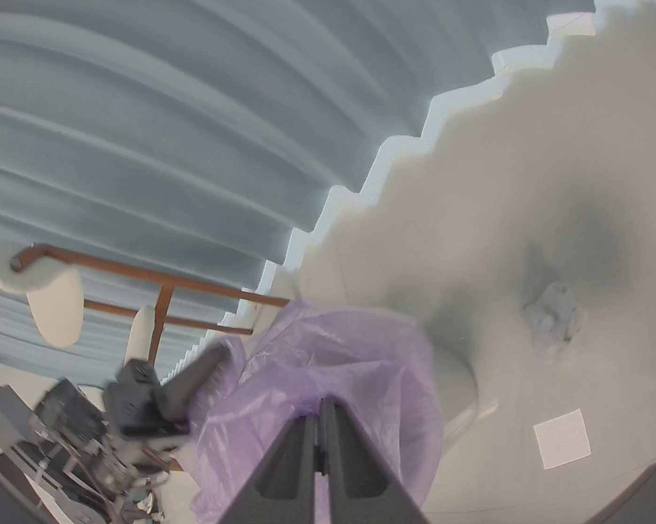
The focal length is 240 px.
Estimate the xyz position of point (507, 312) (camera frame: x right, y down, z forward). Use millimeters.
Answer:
(312, 83, 358)

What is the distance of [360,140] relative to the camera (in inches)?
24.07

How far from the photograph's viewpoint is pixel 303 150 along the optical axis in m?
0.535

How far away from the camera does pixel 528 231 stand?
367 mm

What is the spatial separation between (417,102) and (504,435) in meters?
0.711

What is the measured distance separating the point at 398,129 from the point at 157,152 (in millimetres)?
567

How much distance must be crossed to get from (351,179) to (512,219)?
0.401m

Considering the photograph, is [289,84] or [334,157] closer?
[289,84]

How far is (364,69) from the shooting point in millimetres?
412

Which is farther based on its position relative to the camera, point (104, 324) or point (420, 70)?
point (104, 324)

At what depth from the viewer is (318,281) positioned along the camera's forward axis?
0.740 m

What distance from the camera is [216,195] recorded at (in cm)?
65.1

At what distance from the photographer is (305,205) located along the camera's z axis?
725mm

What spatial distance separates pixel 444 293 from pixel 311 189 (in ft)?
1.547

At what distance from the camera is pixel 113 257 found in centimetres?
64.0

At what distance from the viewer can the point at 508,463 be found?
25.4 cm

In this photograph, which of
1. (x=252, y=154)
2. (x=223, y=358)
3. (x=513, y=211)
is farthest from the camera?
(x=252, y=154)

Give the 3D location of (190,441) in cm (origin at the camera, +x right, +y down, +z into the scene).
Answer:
(-11.9, 15.2, 15.9)

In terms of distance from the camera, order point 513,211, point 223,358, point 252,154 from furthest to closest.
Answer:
point 252,154
point 513,211
point 223,358

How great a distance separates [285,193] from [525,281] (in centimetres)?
60.1

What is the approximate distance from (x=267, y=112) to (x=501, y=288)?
559 millimetres

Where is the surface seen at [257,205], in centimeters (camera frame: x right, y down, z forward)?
(-18.8, -15.3, 63.4)
